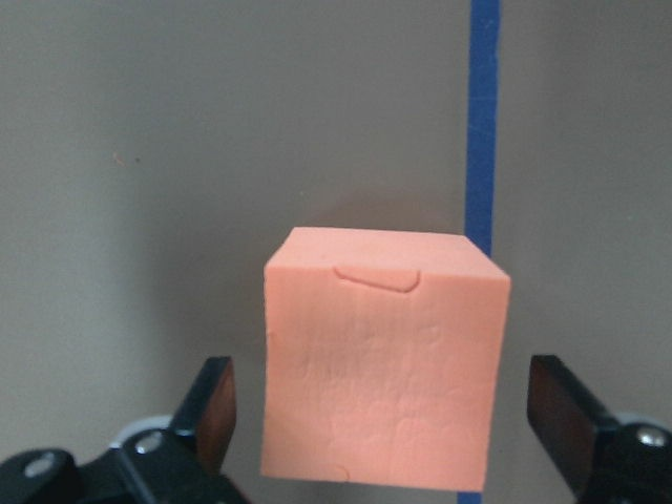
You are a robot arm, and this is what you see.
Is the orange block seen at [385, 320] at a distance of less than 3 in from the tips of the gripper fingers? Yes
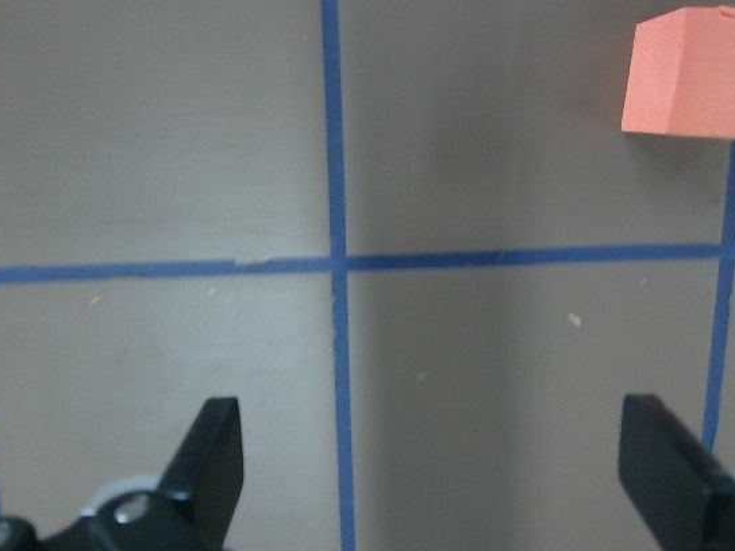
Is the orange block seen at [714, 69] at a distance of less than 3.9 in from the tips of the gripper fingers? No
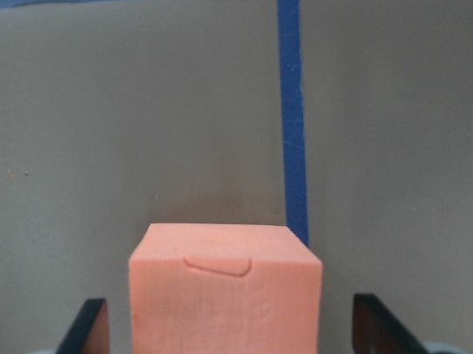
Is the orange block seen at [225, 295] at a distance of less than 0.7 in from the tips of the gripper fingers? No
